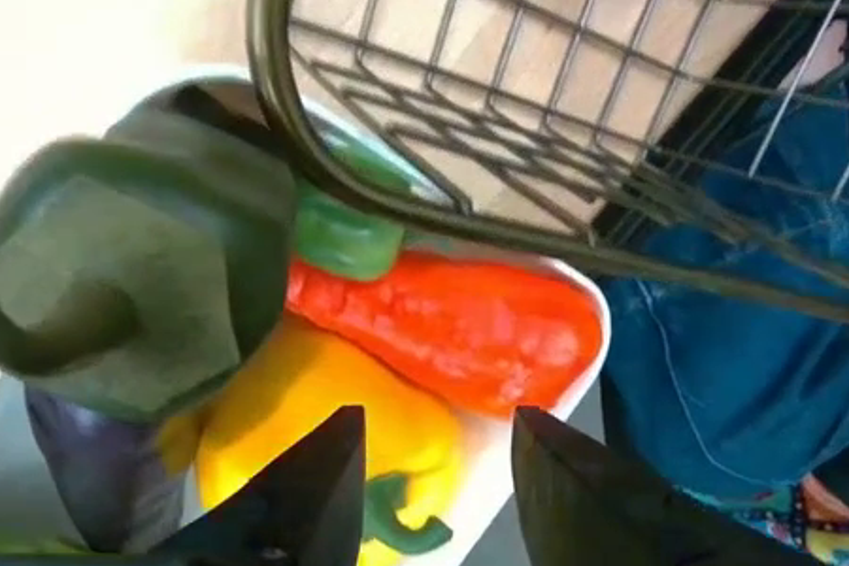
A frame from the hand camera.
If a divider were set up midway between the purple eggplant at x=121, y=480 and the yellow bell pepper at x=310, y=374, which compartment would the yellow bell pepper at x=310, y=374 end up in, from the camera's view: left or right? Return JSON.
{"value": "right"}
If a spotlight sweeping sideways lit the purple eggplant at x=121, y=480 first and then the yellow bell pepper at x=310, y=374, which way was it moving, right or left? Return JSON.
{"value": "right"}
